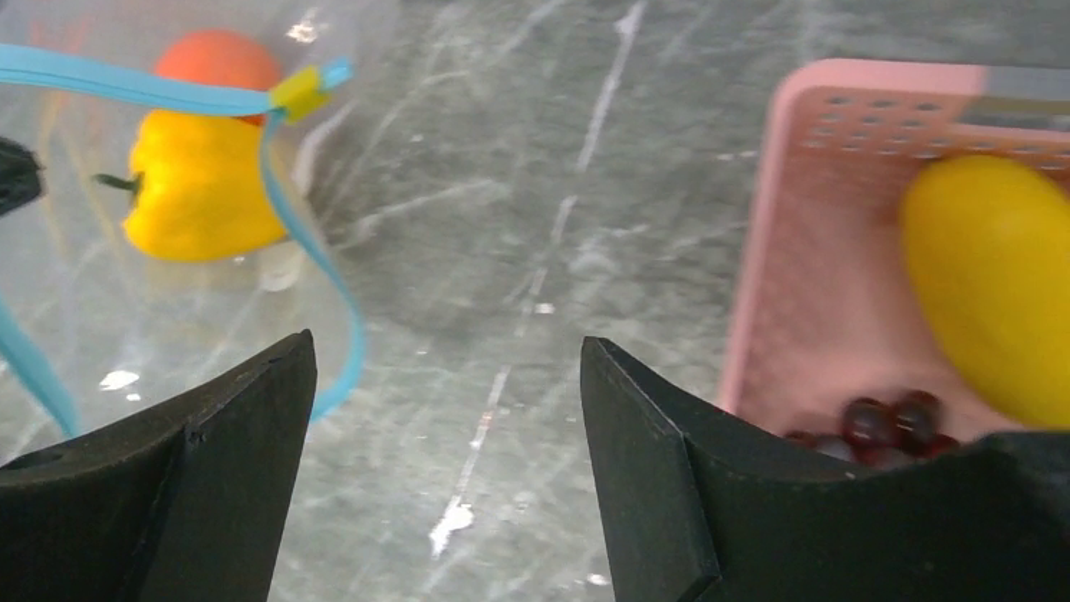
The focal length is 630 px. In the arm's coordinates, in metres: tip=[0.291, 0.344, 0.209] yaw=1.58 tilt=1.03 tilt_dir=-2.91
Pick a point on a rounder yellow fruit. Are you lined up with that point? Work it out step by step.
Rounder yellow fruit: pixel (983, 206)
Spot straight below the gripper: (589, 349)
Offset right in the picture ≈ 0.163 m
Offset up in the picture ≈ 0.056 m
Picture right, in the arm's axes = (cos(yaw), sin(yaw)) = (cos(1.58), sin(1.58)) = (-0.009, 1.000)
Picture up, in the arm's axes = (-sin(yaw), cos(yaw)) = (-1.000, -0.009)
Move = offset right × picture right + offset up × picture up = 0.163 × (-0.009, 1.000) + 0.056 × (-1.000, -0.009) = (-0.057, 0.162) m
Target = tip + move = (0.291, 0.344) + (-0.057, 0.162) = (0.234, 0.506) m
Length of the move = √((-0.057)² + 0.162²) = 0.172 m
Lined up (within 0.02 m)? 0.172 ≥ 0.02, so no
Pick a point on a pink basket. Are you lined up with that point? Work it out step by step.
Pink basket: pixel (830, 342)
Spot straight below the gripper: (589, 349)
Offset right in the picture ≈ 0.114 m
Offset up in the picture ≈ 0.003 m
Picture right, in the arm's axes = (cos(yaw), sin(yaw)) = (cos(1.58), sin(1.58)) = (-0.009, 1.000)
Picture up, in the arm's axes = (-sin(yaw), cos(yaw)) = (-1.000, -0.009)
Move = offset right × picture right + offset up × picture up = 0.114 × (-0.009, 1.000) + 0.003 × (-1.000, -0.009) = (-0.004, 0.114) m
Target = tip + move = (0.291, 0.344) + (-0.004, 0.114) = (0.287, 0.458) m
Length of the move = √((-0.004)² + 0.114²) = 0.114 m
Lined up (within 0.02 m)? 0.114 ≥ 0.02, so no
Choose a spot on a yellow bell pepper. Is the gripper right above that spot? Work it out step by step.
Yellow bell pepper: pixel (200, 217)
Spot straight below the gripper: (589, 349)
Offset right in the picture ≈ -0.179 m
Offset up in the picture ≈ 0.065 m
Picture right, in the arm's axes = (cos(yaw), sin(yaw)) = (cos(1.58), sin(1.58)) = (-0.009, 1.000)
Picture up, in the arm's axes = (-sin(yaw), cos(yaw)) = (-1.000, -0.009)
Move = offset right × picture right + offset up × picture up = -0.179 × (-0.009, 1.000) + 0.065 × (-1.000, -0.009) = (-0.063, -0.180) m
Target = tip + move = (0.291, 0.344) + (-0.063, -0.180) = (0.228, 0.164) m
Length of the move = √((-0.063)² + (-0.180)²) = 0.191 m
Lined up (within 0.02 m)? 0.191 ≥ 0.02, so no
